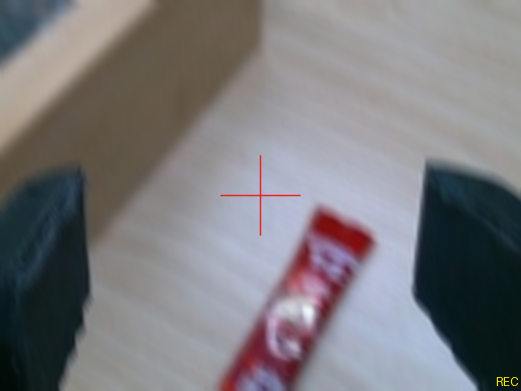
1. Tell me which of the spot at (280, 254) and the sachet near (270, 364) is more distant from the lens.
the spot at (280, 254)
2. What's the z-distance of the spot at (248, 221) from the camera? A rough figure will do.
254 millimeters
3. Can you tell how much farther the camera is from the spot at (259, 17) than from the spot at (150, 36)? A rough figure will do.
81 millimeters
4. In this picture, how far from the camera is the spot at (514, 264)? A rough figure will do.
77 millimeters
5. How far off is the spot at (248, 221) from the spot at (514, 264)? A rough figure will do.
180 millimeters
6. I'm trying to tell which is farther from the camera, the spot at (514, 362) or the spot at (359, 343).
the spot at (359, 343)
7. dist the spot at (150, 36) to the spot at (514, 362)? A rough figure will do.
169 millimeters
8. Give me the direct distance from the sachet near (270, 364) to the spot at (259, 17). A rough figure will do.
167 millimeters
